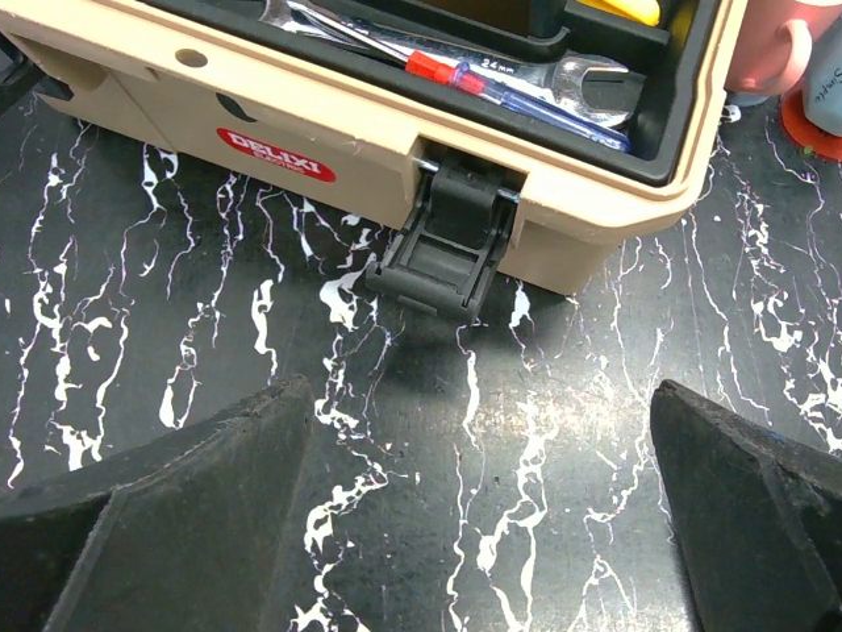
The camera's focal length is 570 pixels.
- A vertical line starts at the photo's centre and slides sideways. To reach a side edge without ever crossing the pink cup, which way should it slide, right or left?
[A] left
[B] right
- A
- Suppose someone pokes the pink cup so it slides left in the picture; does it go away from the centre or toward the centre of the frame?
[A] toward the centre
[B] away from the centre
- A
